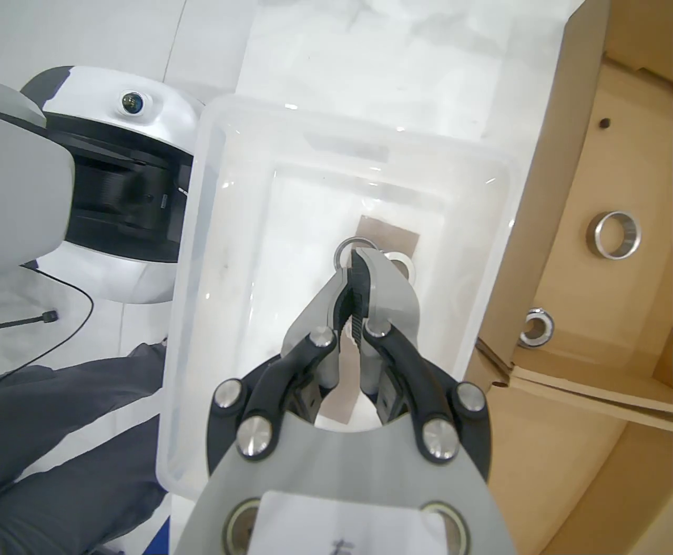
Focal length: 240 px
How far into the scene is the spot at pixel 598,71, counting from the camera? about 6.6 in
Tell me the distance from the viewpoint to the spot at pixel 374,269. about 4.1 in
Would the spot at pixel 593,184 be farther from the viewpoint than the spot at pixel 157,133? nope
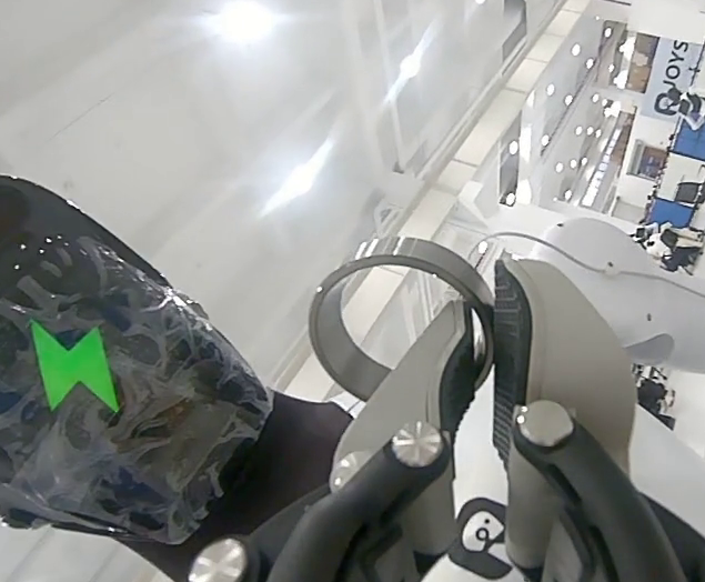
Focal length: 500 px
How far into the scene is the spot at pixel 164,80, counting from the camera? about 122.1 in
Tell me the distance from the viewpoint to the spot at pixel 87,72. about 112.9 in
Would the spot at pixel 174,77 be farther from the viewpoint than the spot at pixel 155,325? yep
